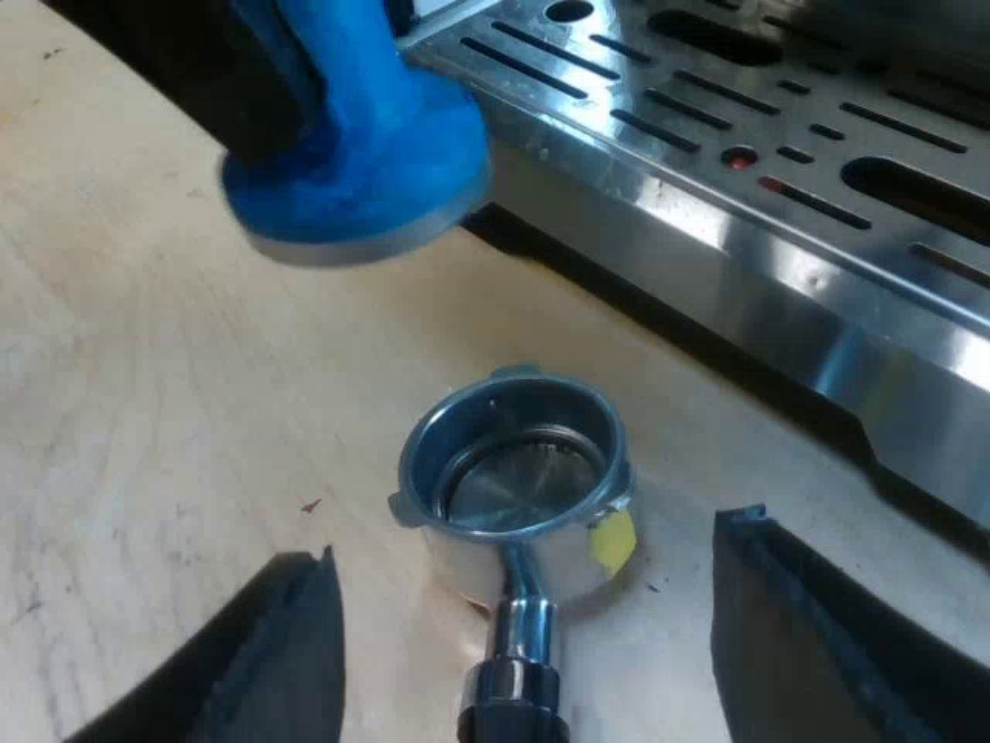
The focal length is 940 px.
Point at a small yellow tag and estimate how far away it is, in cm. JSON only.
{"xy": [613, 534], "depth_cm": 23.2}
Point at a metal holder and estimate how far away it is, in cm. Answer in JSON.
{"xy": [514, 471], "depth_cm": 26.3}
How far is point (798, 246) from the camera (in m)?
0.261
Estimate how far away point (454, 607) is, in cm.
25.8
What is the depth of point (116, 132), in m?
0.457
